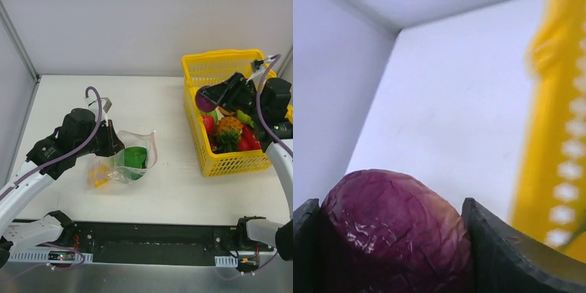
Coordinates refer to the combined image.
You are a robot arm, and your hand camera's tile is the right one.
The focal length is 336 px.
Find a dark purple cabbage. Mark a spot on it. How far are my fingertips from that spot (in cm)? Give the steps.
Where the fingertips would meet: at (391, 202), depth ≈ 14.9 cm
Dark purple cabbage: at (394, 255), depth ≈ 10.4 cm
Ahead = object depth - fingertip depth = 10.4 - 14.9 = -4.5 cm
Right of the fingertips ≈ 0.1 cm
Down from the fingertips ≈ 1.1 cm
Total distance = sqrt(ahead^2 + right^2 + down^2) = sqrt((-4.5)^2 + 0.1^2 + 1.1^2) = 4.6 cm
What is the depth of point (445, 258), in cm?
10.6
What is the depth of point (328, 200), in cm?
12.5
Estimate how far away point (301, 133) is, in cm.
88.8
